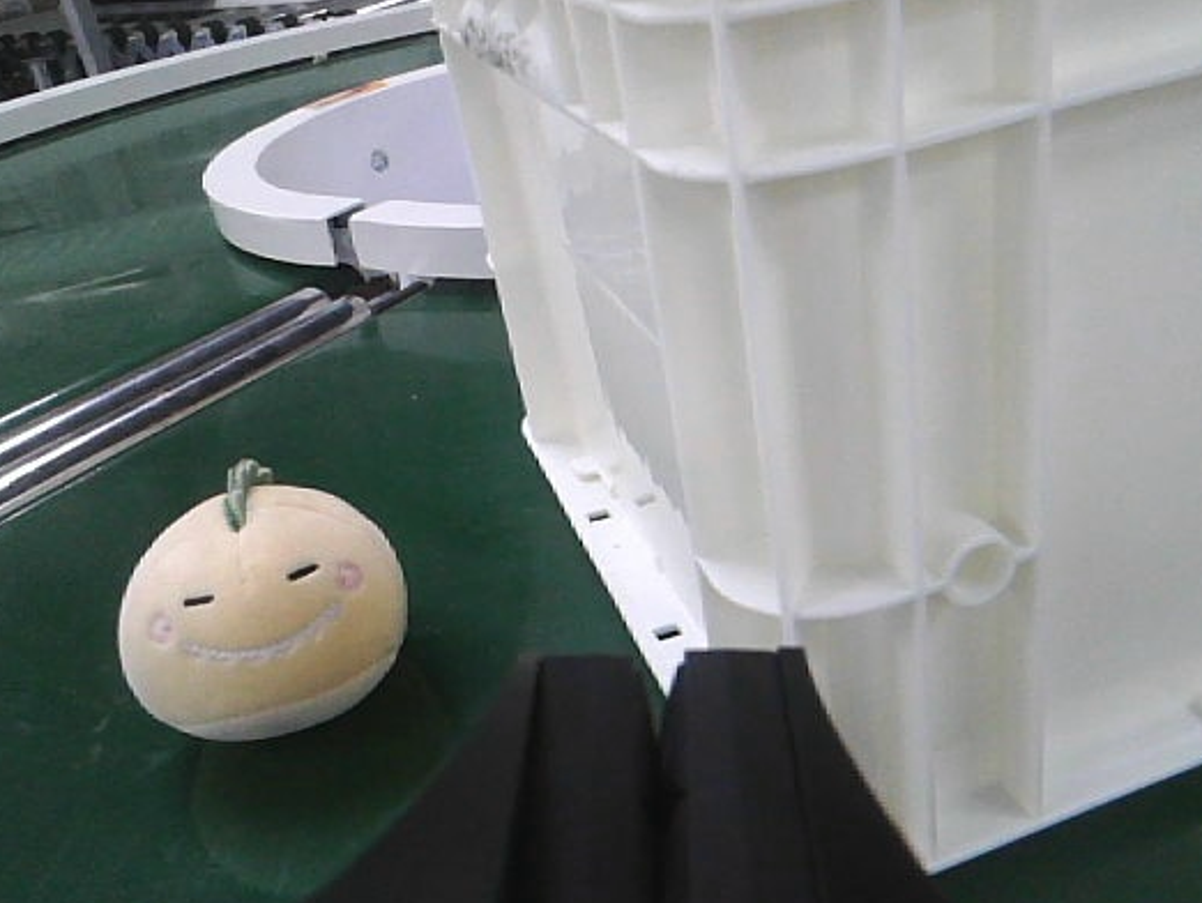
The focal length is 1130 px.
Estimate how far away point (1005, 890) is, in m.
0.27
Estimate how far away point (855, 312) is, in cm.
20.6
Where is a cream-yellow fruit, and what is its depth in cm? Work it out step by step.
Location: (265, 602)
Endpoints: (169, 525), (350, 706)
Span in pixels = √((350 - 169)² + (706 - 525)²) = 256 px
Actual span ≈ 7.5 cm
Depth = focal length · actual span / span in pixels = 1130 · 7.5 / 256 = 33.1 cm
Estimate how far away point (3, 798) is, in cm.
34.5
